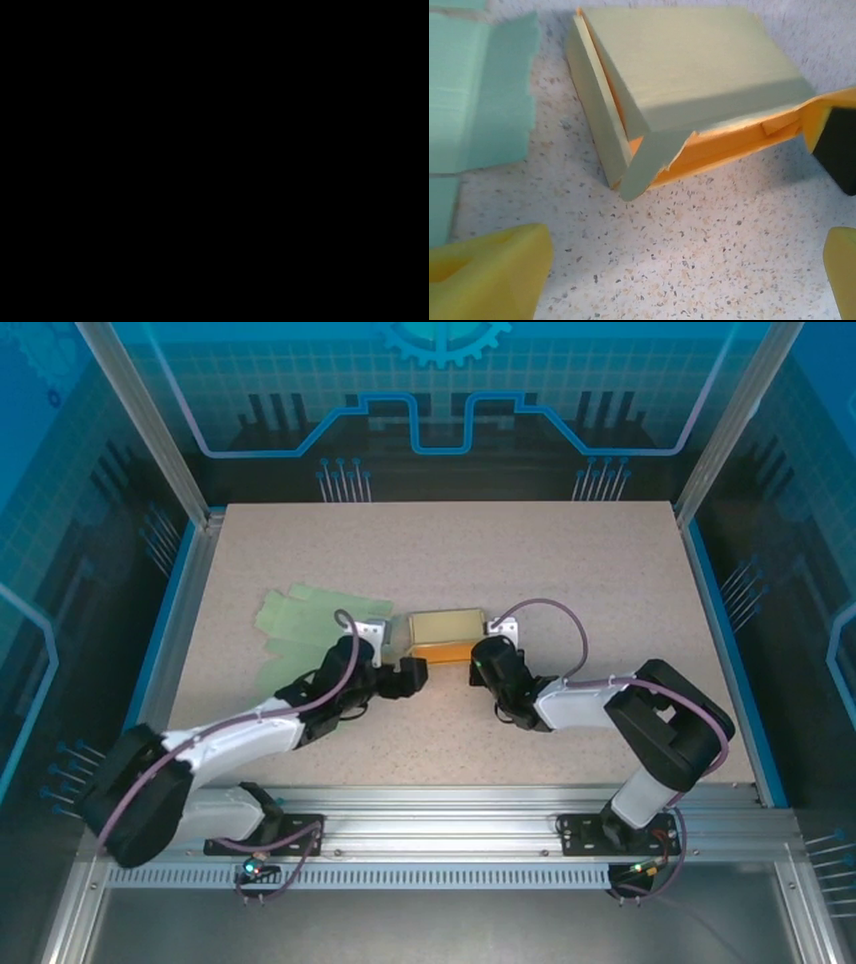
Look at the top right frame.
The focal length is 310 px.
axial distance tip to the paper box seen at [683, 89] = 10 centimeters
